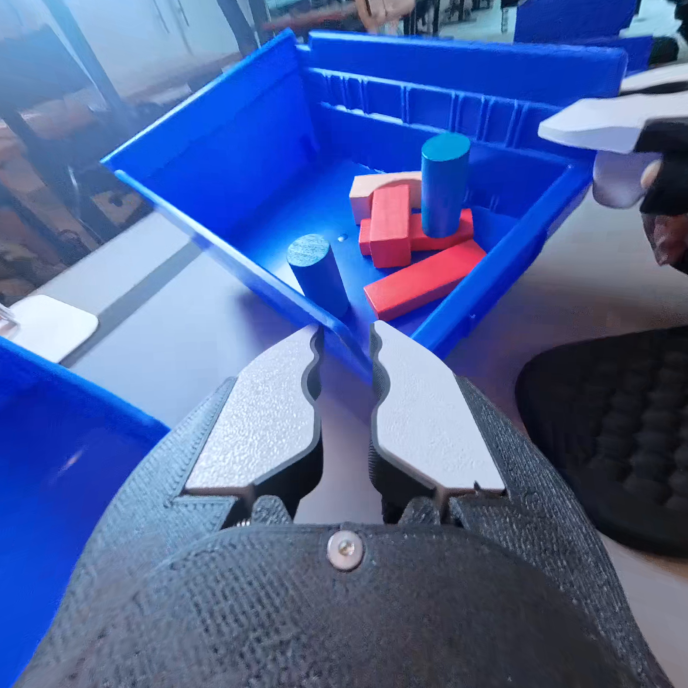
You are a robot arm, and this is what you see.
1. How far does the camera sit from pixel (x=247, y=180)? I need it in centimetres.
32 cm
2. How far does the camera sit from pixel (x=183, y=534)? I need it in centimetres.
6 cm
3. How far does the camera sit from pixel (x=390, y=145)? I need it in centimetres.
28 cm
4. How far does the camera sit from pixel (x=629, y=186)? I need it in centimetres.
18 cm
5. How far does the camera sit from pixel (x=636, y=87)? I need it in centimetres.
16 cm
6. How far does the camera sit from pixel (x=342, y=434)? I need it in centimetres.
22 cm
